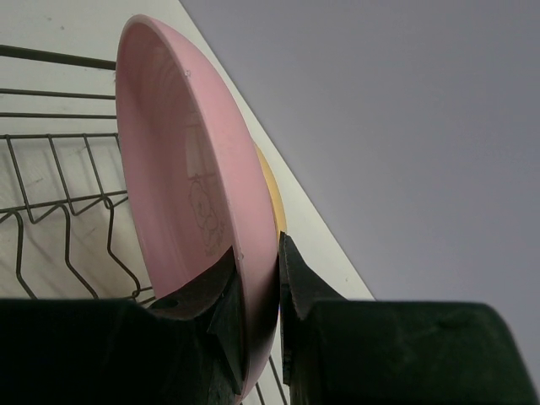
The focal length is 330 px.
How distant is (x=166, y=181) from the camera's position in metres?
0.231

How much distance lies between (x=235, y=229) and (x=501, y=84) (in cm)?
40.7

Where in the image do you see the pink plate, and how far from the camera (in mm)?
(186, 169), 206 mm

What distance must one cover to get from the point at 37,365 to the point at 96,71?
0.414m

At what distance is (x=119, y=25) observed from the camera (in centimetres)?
40.4

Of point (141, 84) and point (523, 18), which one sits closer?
point (141, 84)

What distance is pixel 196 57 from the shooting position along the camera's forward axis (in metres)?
0.121

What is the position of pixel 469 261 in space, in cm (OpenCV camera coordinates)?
(30.3, 9.5, 51.6)

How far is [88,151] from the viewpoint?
0.335 meters

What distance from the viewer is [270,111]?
52.4 cm

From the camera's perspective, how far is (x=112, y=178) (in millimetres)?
345

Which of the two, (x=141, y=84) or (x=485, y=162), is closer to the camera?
(x=141, y=84)

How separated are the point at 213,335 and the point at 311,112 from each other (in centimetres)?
46.4

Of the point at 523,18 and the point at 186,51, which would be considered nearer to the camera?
the point at 186,51

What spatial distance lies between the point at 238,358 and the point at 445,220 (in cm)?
48.0

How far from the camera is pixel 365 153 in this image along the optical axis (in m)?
0.493

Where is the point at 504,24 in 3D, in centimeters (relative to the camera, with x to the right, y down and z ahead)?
(23.9, -18.4, 34.3)

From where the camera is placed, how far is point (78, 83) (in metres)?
0.349
